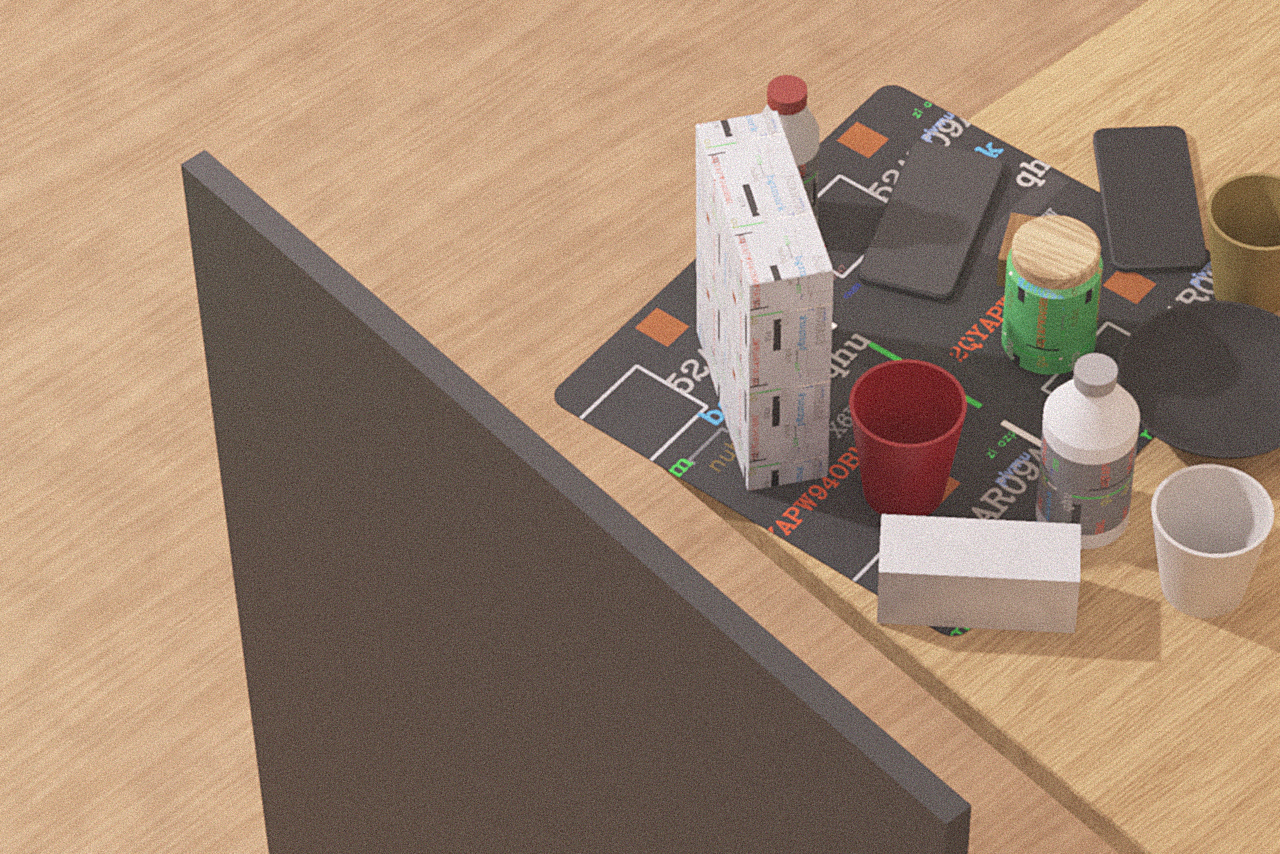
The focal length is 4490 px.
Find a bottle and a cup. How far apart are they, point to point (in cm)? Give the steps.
Bottle: pixel (1088, 453), depth ~ 314.8 cm
Cup: pixel (1246, 240), depth ~ 339.0 cm
Offset in the image plane ~ 21.5 cm
Depth offset = 339.0 - 314.8 = 24.2 cm
Distance = sqrt(offset in the image plane**2 + depth offset**2) = sqrt(21.5**2 + 24.2**2) = 32.4 cm
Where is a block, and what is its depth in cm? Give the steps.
Position in the image: (979, 573)
Opposite edges: (879, 568), (1079, 578)
Span in pixels = sqrt((1079 - 879)**2 + (578 - 568)**2) = 200 px
Real span ~ 14.0 cm
Distance from the camera = focal length * real span / span in pixels = 4490 * 14.0 / 200 = 314.3 cm
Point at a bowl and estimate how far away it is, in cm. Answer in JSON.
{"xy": [1207, 378], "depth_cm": 332.8}
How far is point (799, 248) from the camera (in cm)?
312.3
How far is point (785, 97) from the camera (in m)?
3.332
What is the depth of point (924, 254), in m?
3.409
